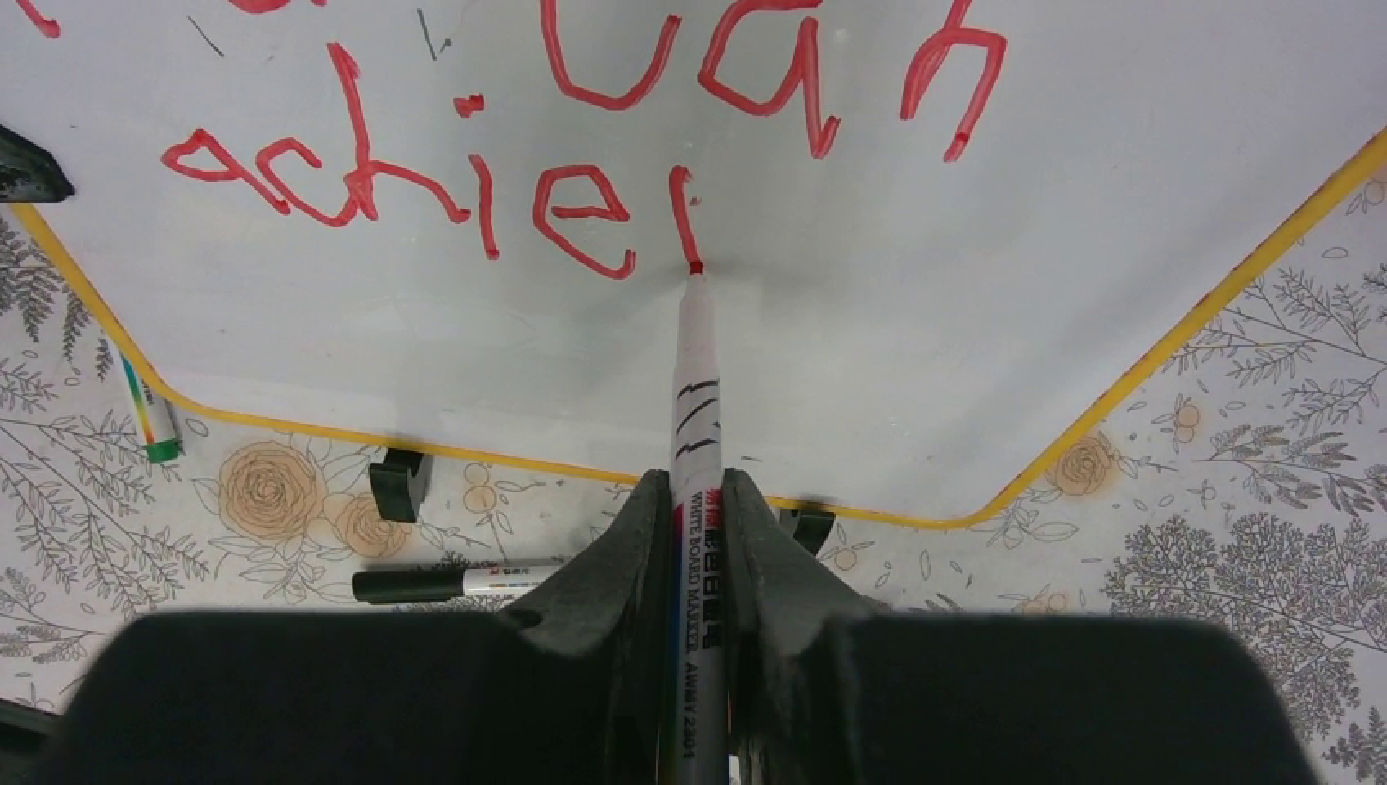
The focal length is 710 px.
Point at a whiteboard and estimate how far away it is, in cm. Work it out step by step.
Pixel: (946, 293)
Endpoints: (76, 259), (1240, 259)
Apparent size = 1240 − 76 = 1164 px
Physical size ≈ 29.3 cm
Distance from the camera = focal length × physical size ÷ apparent size = 710 × 29.3 ÷ 1164 = 17.9 cm
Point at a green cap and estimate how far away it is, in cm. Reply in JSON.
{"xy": [161, 450], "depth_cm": 25.9}
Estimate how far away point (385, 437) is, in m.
0.25
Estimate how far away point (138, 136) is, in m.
0.16
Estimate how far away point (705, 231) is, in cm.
16.6
